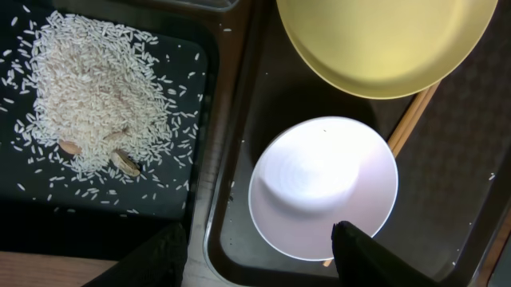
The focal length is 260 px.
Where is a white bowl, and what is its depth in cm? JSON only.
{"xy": [323, 182], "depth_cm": 24.5}
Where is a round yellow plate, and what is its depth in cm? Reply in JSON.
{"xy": [382, 46], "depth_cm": 22.4}
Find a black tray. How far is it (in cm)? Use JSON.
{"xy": [437, 230], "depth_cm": 27.7}
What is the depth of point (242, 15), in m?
0.205
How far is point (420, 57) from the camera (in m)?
0.230
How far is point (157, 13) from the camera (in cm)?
19.6
